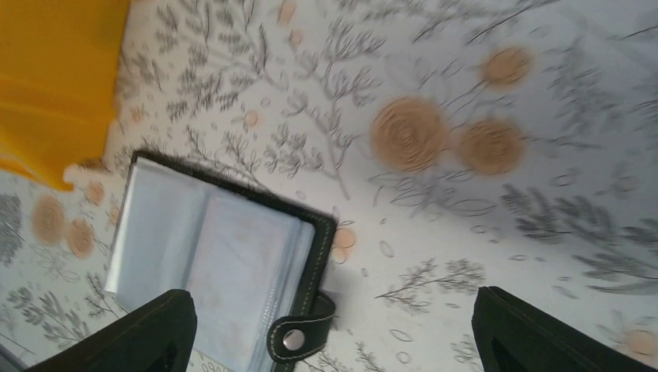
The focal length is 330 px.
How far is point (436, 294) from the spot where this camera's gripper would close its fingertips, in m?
0.091

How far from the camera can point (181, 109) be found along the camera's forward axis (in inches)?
8.86

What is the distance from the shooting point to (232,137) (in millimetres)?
211

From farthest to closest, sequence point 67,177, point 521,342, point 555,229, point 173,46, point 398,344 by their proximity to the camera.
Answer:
1. point 67,177
2. point 173,46
3. point 398,344
4. point 555,229
5. point 521,342

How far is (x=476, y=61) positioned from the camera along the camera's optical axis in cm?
16.4

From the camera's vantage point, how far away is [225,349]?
193mm

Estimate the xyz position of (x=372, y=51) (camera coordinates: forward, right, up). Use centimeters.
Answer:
(18.2, 2.3, 7.5)

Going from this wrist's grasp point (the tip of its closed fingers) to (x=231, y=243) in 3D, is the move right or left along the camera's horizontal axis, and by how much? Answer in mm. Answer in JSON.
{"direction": "left", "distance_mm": 59}

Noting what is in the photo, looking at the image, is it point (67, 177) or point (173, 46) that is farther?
point (67, 177)

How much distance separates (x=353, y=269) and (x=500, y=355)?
0.103 meters

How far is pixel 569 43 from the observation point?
0.495ft

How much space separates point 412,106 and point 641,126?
9.8cm

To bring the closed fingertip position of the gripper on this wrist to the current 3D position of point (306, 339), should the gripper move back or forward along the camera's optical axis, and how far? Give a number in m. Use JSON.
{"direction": "forward", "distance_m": 0.062}

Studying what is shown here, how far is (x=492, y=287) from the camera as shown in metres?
0.092

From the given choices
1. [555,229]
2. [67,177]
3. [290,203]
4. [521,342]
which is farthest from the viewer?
[67,177]

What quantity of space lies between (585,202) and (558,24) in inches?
3.27

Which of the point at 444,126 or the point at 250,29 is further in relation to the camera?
the point at 250,29

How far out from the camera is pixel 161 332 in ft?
0.265

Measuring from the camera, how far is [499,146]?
0.160 meters

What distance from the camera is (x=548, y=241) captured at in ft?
0.499

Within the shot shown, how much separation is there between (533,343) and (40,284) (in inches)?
13.68

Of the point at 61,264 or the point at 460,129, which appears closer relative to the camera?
the point at 460,129

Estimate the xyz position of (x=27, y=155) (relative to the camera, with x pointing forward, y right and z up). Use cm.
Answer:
(19.6, -18.0, 2.0)

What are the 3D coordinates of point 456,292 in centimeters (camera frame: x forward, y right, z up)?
(16.5, 6.3, -5.1)

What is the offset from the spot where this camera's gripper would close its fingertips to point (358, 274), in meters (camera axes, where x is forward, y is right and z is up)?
(0.086, 0.013, -0.013)

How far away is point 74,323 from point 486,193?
308 millimetres

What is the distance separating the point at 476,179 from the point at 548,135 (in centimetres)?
3.7
